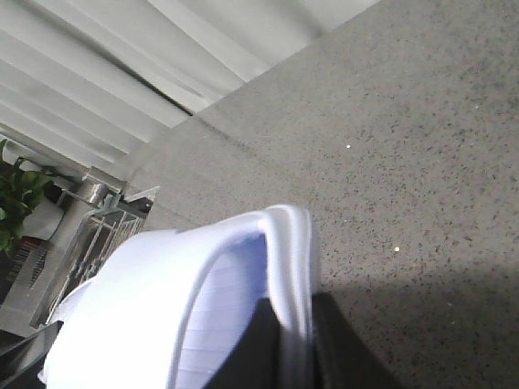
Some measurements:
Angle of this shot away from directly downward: 64 degrees
